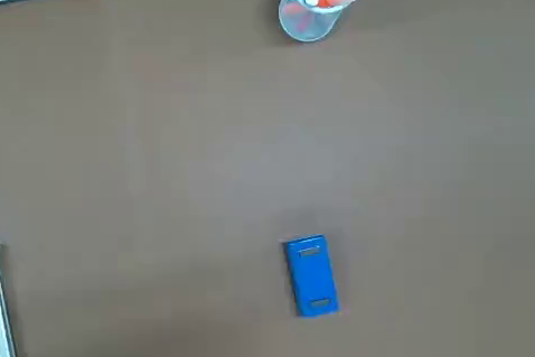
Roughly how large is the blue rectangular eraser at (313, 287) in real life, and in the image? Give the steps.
Actual span ≈ 10.8 cm
Edge pixels: (304, 239), (319, 314)
Apparent span = √((319 - 304)² + (314 - 239)²) = 76 px
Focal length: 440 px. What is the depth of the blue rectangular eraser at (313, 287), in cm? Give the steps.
Distance from the camera = focal length × actual span / apparent span = 440 × 10.8 / 76 = 62.5 cm
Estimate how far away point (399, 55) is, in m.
0.611
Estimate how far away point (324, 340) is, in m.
0.632
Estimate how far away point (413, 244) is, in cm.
62.5
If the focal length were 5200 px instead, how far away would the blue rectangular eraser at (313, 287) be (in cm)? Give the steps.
Distance from the camera = focal length × actual span / apparent span = 5200 × 10.8 / 76 = 738.9 cm
